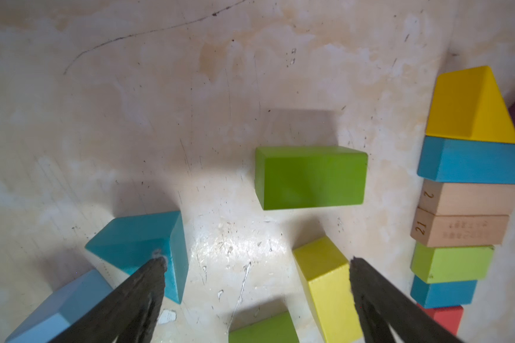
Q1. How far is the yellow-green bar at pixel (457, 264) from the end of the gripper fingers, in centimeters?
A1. 18.2 cm

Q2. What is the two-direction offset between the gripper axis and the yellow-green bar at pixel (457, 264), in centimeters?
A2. right 16.7 cm, then down 5.6 cm

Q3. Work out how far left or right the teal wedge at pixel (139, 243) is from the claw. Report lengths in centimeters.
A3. left 5.8 cm

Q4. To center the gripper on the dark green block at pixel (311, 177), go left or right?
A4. right

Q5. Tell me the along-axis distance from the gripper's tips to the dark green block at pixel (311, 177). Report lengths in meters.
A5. 0.030 m

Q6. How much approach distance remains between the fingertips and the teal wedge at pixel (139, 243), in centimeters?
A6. 0.9 cm

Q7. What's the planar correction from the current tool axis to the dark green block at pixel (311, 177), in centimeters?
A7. right 3.2 cm, then up 3.0 cm

